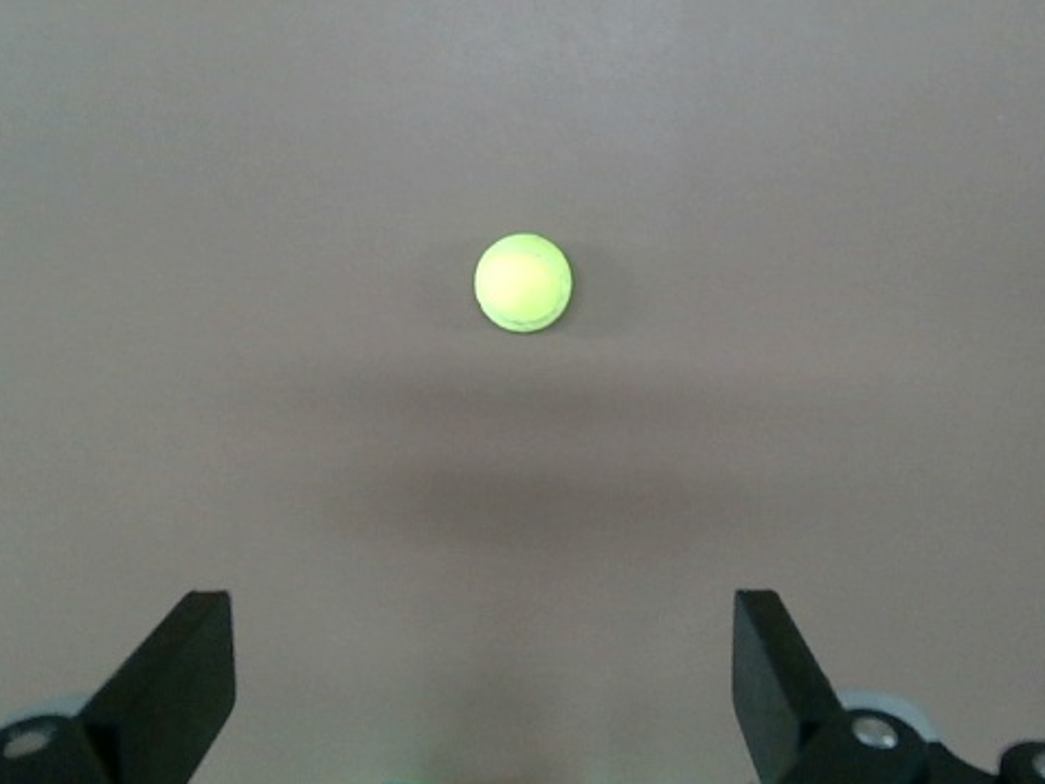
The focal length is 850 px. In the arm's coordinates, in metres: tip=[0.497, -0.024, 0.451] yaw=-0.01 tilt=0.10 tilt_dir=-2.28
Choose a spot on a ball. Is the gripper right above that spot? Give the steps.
Ball: pixel (523, 284)
Spot straight below the gripper: (565, 276)
Gap right in the picture ≈ -0.027 m
Gap up in the picture ≈ -0.002 m
Picture right, in the arm's axes = (cos(yaw), sin(yaw)) = (cos(-0.01), sin(-0.01)) = (1.000, -0.010)
Picture up, in the arm's axes = (-sin(yaw), cos(yaw)) = (0.010, 1.000)
Move = gap right × picture right + gap up × picture up = -0.027 × (1.000, -0.010) + (-0.002) × (0.010, 1.000) = (-0.027, -0.002) m
Target = tip + move = (0.497, -0.024) + (-0.027, -0.002) = (0.470, -0.026) m
Length of the move = √((-0.027)² + (-0.002)²) = 0.027 m
Lined up (within 0.02 m)? 0.027 ≥ 0.02, so no
